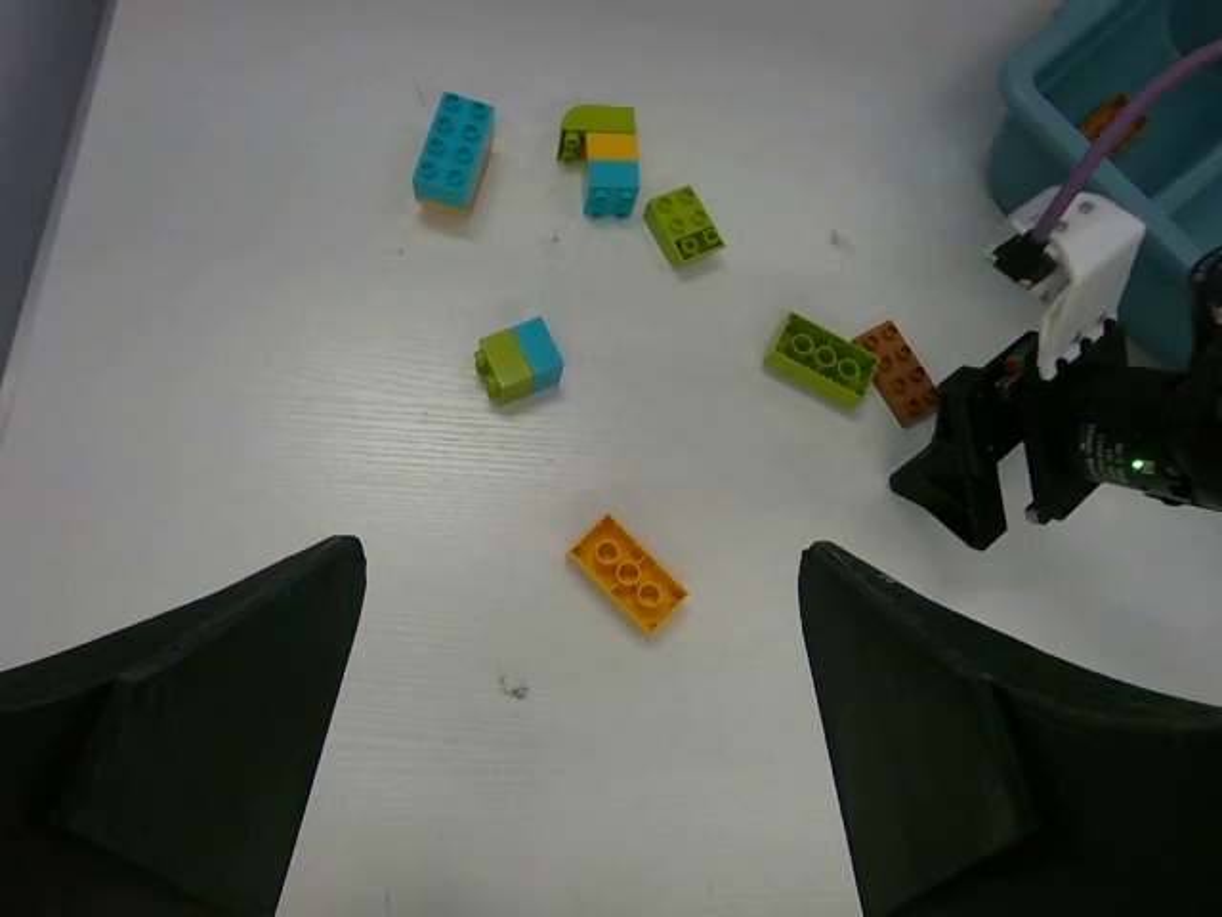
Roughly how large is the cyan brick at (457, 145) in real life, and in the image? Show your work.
Real size ≈ 6.7 cm
Endpoints: (439, 203), (472, 99)
Apparent size = √((472 - 439)² + (203 - 99)²) = 109 px
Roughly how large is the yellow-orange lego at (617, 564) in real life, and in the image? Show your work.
Real size ≈ 6.2 cm
Endpoints: (588, 535), (669, 616)
Apparent size = √((669 - 588)² + (616 - 535)²) = 115 px
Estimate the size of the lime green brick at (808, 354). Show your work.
Real size ≈ 6.4 cm
Endpoints: (775, 338), (869, 385)
Apparent size = √((869 - 775)² + (385 - 338)²) = 105 px
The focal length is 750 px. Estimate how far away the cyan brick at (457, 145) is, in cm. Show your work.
Distance = focal length · real size / apparent size = 750 · 6.7 / 109 = 46.1 cm
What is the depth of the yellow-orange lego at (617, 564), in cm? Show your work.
Distance = focal length · real size / apparent size = 750 · 6.2 / 115 = 40.4 cm
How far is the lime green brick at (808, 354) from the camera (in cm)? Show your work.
Distance = focal length · real size / apparent size = 750 · 6.4 / 105 = 45.7 cm
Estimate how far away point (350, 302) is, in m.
0.44
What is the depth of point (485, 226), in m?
0.46
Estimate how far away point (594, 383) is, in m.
0.45
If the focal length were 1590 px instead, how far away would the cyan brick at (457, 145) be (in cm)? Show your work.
Distance = focal length · real size / apparent size = 1590 · 6.7 / 109 = 97.7 cm
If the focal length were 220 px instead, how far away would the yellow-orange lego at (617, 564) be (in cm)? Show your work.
Distance = focal length · real size / apparent size = 220 · 6.2 / 115 = 11.9 cm
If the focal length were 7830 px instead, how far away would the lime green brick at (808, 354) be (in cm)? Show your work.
Distance = focal length · real size / apparent size = 7830 · 6.4 / 105 = 477.3 cm
